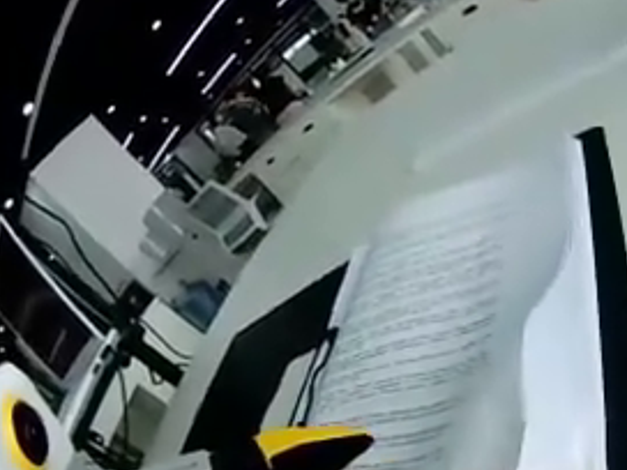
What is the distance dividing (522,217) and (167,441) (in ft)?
1.72

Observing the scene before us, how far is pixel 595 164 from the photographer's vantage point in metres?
0.26

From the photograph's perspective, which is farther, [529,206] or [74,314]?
[74,314]

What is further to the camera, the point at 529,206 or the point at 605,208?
the point at 529,206

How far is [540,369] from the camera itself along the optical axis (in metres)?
0.16

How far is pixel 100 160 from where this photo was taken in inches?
185.14

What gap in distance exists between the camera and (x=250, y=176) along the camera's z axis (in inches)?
137.59

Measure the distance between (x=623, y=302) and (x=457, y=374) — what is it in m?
0.08

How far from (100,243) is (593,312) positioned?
474.0 centimetres

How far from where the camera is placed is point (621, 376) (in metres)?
0.14

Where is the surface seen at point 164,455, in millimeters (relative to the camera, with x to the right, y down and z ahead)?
(-203, 255, 549)

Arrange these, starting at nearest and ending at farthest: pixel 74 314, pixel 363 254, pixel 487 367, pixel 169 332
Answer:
pixel 487 367 < pixel 363 254 < pixel 74 314 < pixel 169 332

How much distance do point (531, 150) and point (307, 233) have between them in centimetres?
38.4

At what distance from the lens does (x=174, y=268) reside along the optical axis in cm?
437.1

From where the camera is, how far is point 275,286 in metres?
0.62

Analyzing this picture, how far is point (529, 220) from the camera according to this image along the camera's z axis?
258 mm

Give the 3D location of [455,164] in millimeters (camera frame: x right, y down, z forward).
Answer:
(129, -68, 441)

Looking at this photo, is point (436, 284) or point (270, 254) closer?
point (436, 284)

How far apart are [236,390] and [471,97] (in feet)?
1.45

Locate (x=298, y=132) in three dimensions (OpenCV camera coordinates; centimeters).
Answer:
(-11.4, -61.5, 292.1)

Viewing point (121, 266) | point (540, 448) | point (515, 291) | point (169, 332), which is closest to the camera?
point (540, 448)

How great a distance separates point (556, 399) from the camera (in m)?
0.15
